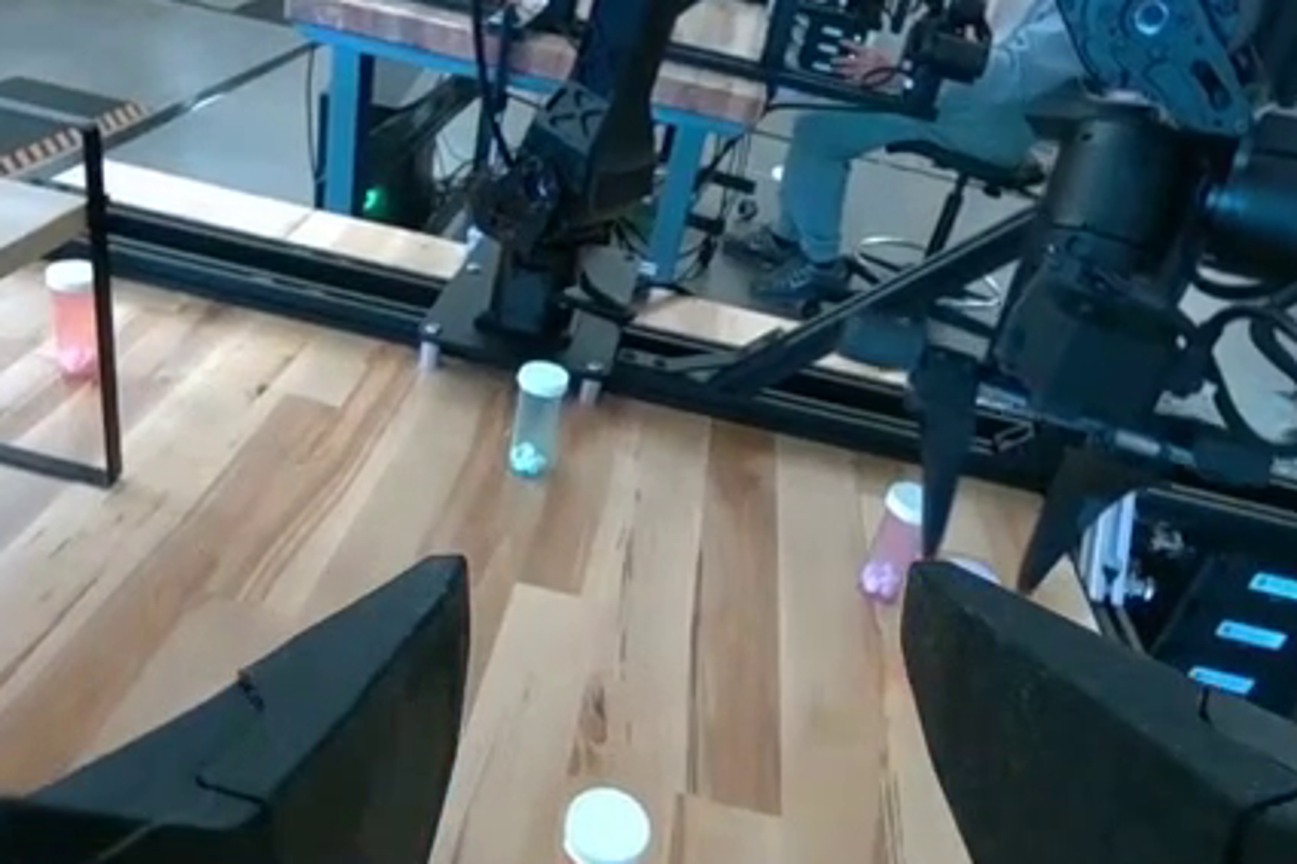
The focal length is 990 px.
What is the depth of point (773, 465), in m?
0.615
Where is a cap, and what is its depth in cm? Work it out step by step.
Pixel: (605, 825)
Opposite edges: (566, 831), (648, 831)
Span in the image = 648 - 566 = 82 px
Actual span: about 2.5 cm
Depth = focal length * actual span / span in the image = 990 * 2.5 / 82 = 30.2 cm
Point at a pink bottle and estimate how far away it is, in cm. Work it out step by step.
Pixel: (71, 361)
Opposite edges: (68, 260), (76, 376)
Span in the image = sqrt((76 - 68)^2 + (376 - 260)^2) = 116 px
Actual span: about 6.5 cm
Depth = focal length * actual span / span in the image = 990 * 6.5 / 116 = 55.5 cm
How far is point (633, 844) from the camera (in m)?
0.302
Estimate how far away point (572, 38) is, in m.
1.525
